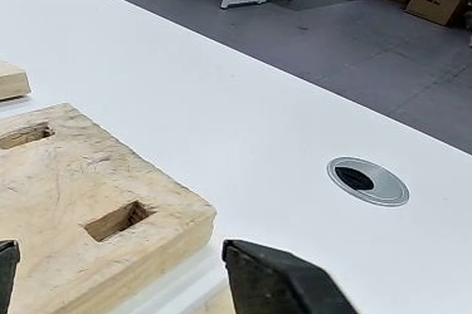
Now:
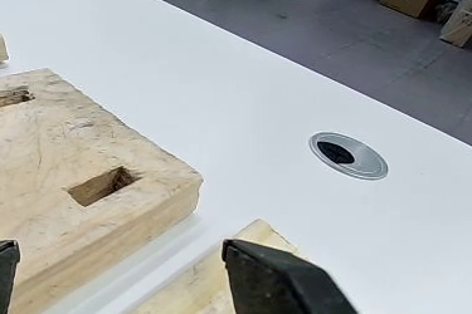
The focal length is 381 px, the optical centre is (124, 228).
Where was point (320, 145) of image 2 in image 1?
[338, 170]
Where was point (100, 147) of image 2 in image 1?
[116, 182]
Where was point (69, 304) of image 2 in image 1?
out of view
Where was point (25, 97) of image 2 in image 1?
[46, 132]
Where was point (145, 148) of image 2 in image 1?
[160, 182]
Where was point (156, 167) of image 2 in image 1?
[170, 201]
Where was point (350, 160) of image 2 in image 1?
[369, 185]
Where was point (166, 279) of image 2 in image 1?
[180, 313]
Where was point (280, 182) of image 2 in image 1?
[296, 210]
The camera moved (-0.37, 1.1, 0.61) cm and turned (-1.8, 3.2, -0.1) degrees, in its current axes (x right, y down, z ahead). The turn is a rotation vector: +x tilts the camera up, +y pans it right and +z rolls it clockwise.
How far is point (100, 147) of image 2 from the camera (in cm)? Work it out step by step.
Match in image 1: (116, 182)
Lens distortion: small
With the camera's turn undone = (116, 182) rotated by (1.8, -3.2, 0.1) degrees = (95, 170)
Shift in y = 170 - 147 = 23 px
Pixels from centre = 170 - 228 = -58 px
Depth = (focal length * move down - pixels from centre * move ahead) / shift = (381 * 1.1 - (-58) * 0.61) / 23 = (419.1 - (-35.38)) / 23 = 454.48 / 23 = 19.8 cm
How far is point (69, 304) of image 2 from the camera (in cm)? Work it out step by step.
Match in image 1: out of view, so can't triangulate
Estimated depth ~ 16.2 cm
